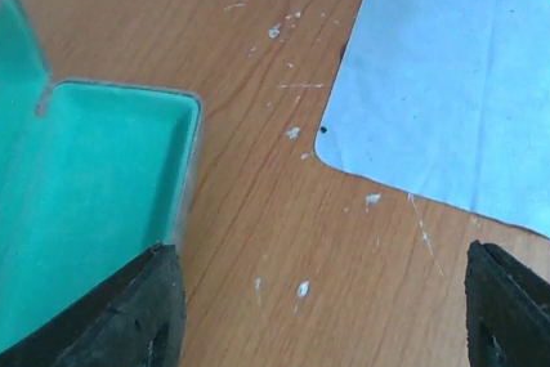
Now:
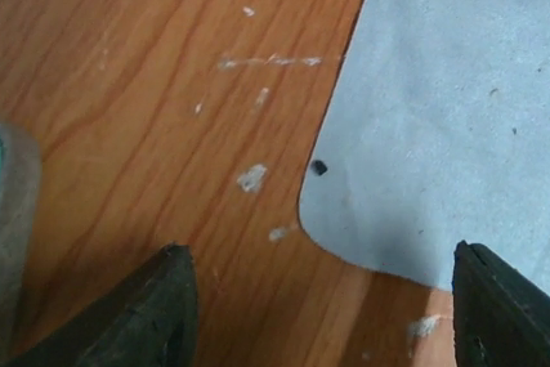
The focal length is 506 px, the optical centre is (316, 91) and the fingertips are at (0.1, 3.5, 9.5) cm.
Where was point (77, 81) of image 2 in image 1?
[217, 92]
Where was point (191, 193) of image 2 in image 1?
[266, 139]
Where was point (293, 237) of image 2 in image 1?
[311, 157]
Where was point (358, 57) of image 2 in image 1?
[340, 84]
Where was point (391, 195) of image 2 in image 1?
[356, 142]
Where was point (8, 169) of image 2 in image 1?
[202, 113]
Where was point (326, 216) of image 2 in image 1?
[327, 150]
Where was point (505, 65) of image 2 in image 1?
[409, 88]
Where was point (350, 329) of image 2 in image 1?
[339, 197]
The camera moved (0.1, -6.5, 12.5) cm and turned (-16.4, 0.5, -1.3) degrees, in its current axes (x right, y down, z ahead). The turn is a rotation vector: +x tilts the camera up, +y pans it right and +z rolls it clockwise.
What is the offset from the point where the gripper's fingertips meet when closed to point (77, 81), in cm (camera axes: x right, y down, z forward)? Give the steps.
Same point in image 1: (217, 92)
Lens distortion: small
Without the rotation = (217, 92) rotated by (16.4, -0.5, 1.3) degrees = (210, -59)
Shift in y = -59 − 81 = -140 px
Pixels from centre = -59 − 91 = -150 px
Depth = (focal length × move down − pixels from centre × move ahead) / shift = (506 × (-6.5) − (-150) × 12.5) / (-140) = (-3289 − (-1875)) / (-140) = -1414 / (-140) = 10.1 cm
Right of the camera = (x − centre x) × depth / focal length = (77 − 316) × 10.1 / 506 = -4.8 cm
Down from the camera = (y − centre y) × depth / focal length = (81 − 91) × 10.1 / 506 = -0.2 cm
From the fingertips = (right, down, depth) − fingertips = (-4.8, -0.2, 10.1) − (0.1, 3.5, 9.5) = (-4.9, -3.7, 0.6) cm
Between the fingers? no
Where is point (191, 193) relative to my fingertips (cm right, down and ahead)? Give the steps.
Same point in image 1: (266, 139)
Lens distortion: small
Without the rotation = (266, 139) rotated by (16.4, -0.5, 1.3) degrees = (261, -8)
Shift in y = -8 − 193 = -201 px
Pixels from centre = -8 − 91 = -99 px
Depth = (focal length × move down − pixels from centre × move ahead) / shift = (506 × (-6.5) − (-99) × 12.5) / (-201) = (-3289 − (-1237.5)) / (-201) = -2051.5 / (-201) = 10.2 cm
Right of the camera = (x − centre x) × depth / focal length = (191 − 316) × 10.2 / 506 = -2.5 cm
Down from the camera = (y − centre y) × depth / focal length = (193 − 91) × 10.2 / 506 = 2.1 cm
From the fingertips = (right, down, depth) − fingertips = (-2.5, 2.1, 10.2) − (0.1, 3.5, 9.5) = (-2.6, -1.4, 0.7) cm
Between the fingers? maybe
